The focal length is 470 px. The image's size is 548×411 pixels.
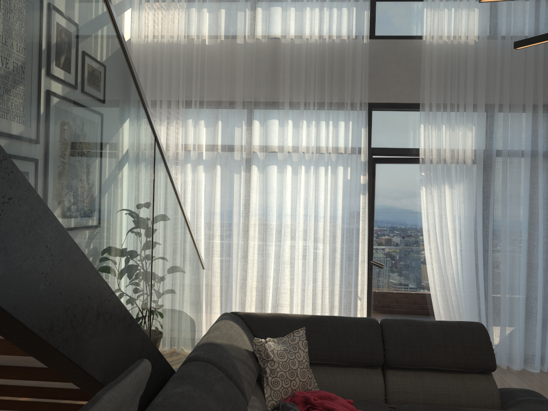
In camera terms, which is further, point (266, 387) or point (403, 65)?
point (403, 65)

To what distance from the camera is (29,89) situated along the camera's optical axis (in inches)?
44.4

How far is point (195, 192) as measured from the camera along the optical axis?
14.9 ft

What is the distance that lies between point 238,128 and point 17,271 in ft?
11.8

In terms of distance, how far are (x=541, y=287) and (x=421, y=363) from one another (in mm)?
2188

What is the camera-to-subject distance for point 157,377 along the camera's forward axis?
2032 millimetres

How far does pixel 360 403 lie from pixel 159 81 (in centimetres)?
341

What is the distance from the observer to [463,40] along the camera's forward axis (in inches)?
172

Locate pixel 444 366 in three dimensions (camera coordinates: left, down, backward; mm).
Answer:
(-995, 939, -2771)

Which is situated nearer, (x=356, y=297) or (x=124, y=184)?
(x=124, y=184)

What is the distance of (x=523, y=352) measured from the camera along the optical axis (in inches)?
172

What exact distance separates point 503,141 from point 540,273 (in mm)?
1253

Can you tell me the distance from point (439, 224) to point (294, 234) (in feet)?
4.34

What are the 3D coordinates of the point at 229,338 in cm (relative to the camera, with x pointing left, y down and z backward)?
(24, 72, -255)

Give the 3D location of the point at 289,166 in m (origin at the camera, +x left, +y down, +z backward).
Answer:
(-0.15, -0.38, -4.63)

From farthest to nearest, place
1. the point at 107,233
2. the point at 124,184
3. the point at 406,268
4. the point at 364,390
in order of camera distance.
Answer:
the point at 406,268 > the point at 364,390 > the point at 124,184 > the point at 107,233

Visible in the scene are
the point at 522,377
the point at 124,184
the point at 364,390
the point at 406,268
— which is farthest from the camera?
the point at 406,268

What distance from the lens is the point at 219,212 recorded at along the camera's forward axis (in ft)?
15.3

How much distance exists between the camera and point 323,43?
4.60 m

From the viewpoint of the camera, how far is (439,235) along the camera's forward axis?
170 inches

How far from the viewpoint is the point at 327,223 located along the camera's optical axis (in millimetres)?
4619

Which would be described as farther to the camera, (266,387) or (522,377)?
(522,377)

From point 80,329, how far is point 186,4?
395 centimetres
